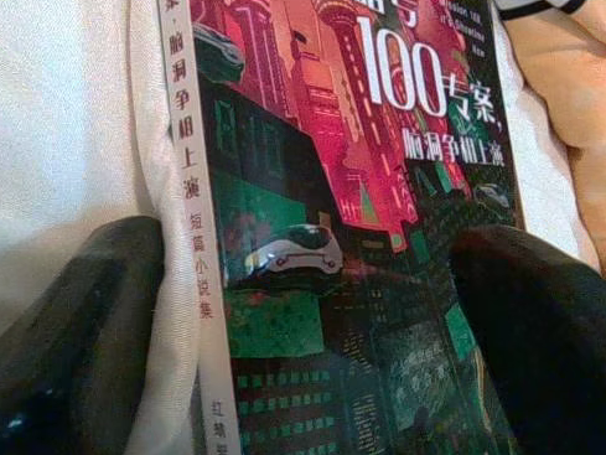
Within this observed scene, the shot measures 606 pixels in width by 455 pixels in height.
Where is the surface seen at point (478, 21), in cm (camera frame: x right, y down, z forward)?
(6.4, -7.4, 18.3)

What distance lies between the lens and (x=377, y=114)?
13.2 centimetres

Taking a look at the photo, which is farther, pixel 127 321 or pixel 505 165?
pixel 505 165

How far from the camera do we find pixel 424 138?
147 mm

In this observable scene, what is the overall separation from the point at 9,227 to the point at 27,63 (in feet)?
0.095

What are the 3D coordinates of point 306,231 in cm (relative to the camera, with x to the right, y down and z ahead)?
(0.1, 0.1, 11.0)

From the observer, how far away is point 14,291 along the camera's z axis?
77mm

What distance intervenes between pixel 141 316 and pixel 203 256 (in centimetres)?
1.6

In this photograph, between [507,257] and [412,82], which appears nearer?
[507,257]

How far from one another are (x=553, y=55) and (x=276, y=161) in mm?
212

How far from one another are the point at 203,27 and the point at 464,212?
0.315ft

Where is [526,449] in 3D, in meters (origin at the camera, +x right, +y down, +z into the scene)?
(0.033, 0.033, 0.079)

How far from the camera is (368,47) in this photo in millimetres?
134

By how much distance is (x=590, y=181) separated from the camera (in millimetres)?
269

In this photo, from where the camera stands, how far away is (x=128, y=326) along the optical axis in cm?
7.7

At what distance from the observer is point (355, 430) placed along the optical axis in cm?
11.1

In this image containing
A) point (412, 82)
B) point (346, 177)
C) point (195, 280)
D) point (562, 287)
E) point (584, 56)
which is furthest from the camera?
point (584, 56)

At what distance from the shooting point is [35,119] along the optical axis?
0.272 ft

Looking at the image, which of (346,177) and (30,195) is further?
(346,177)

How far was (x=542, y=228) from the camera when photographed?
0.231 m

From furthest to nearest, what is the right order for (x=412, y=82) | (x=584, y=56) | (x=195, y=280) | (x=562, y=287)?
(x=584, y=56) → (x=412, y=82) → (x=195, y=280) → (x=562, y=287)

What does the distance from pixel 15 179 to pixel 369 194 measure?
79 mm

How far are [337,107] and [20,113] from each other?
7.0cm
